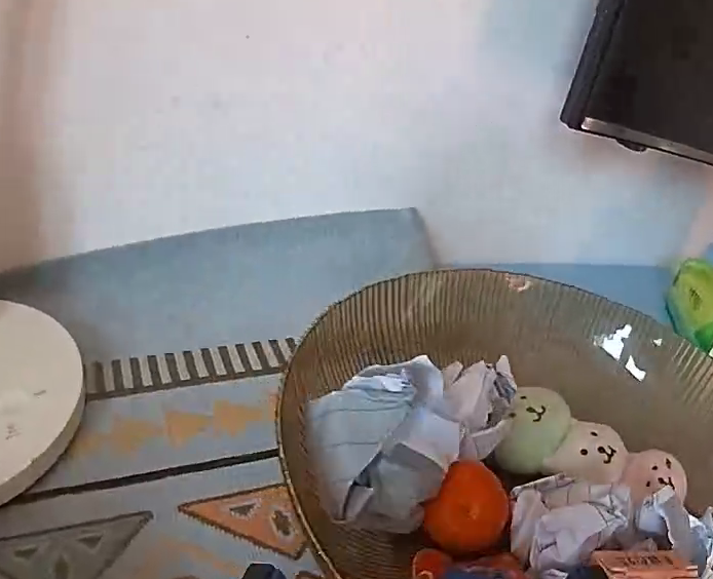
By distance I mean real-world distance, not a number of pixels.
The segment joining point (10,137) and point (154,235) has a length of 12cm.
The segment joining point (28,136) and point (582,530) has a length of 35cm.
The segment joining point (224,36) and point (543,415) has a length of 28cm.
From where the picture was taken, point (28,136) is about 32cm away.
Between point (154,235) and point (543,415), the greater distance from the camera belongs to point (154,235).
